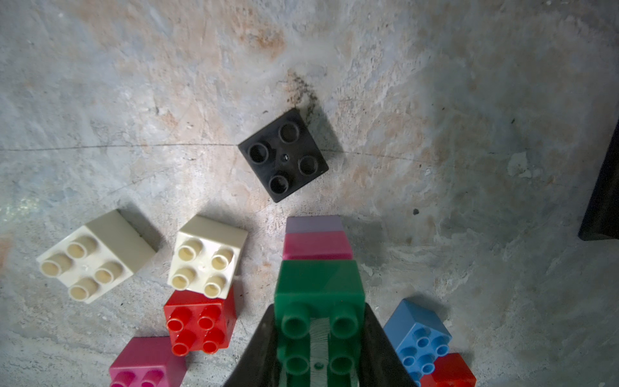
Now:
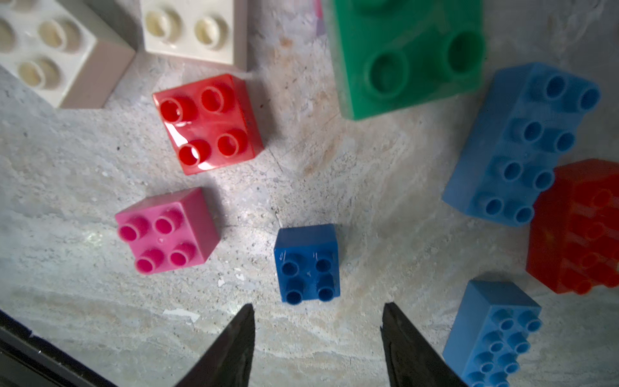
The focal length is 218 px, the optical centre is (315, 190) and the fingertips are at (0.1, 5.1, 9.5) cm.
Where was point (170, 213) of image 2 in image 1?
[154, 373]
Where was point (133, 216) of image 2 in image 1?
[124, 371]
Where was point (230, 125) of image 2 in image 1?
[215, 329]
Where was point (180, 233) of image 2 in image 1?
[158, 384]
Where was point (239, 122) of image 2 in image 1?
[220, 326]
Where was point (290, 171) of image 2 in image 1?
[252, 334]
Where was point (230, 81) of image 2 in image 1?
[220, 305]
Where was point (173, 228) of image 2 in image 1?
[154, 386]
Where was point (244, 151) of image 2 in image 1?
[220, 345]
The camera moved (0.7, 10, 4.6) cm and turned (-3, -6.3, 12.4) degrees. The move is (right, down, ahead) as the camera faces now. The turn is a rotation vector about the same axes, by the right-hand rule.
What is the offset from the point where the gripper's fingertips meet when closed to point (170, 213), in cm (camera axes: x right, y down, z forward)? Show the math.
In image 1: (154, 373)
Lens distortion: small, but non-square pixels can throw off triangulation
Estimated depth ≈ 9.5 cm
Right of the camera = (x - centre x) · depth / focal length = (170 - 315) · 9.5 / 218 = -6.3 cm
Down from the camera = (y - centre y) · depth / focal length = (213 - 190) · 9.5 / 218 = 1.0 cm
Offset = (right, down, depth) - fingertips = (-6.3, 1.0, 9.5) - (0.1, 5.1, 9.5) = (-6.4, -4.1, 0.0) cm
Between the fingers? no
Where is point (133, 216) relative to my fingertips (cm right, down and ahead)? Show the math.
In image 1: (124, 371)
Lens distortion: small, but non-square pixels can throw off triangulation
Estimated depth ≈ 9.6 cm
Right of the camera = (x - centre x) · depth / focal length = (133 - 315) · 9.6 / 218 = -8.0 cm
Down from the camera = (y - centre y) · depth / focal length = (216 - 190) · 9.6 / 218 = 1.1 cm
Offset = (right, down, depth) - fingertips = (-8.0, 1.1, 9.6) - (0.1, 5.1, 9.5) = (-8.1, -4.0, 0.1) cm
Between the fingers? no
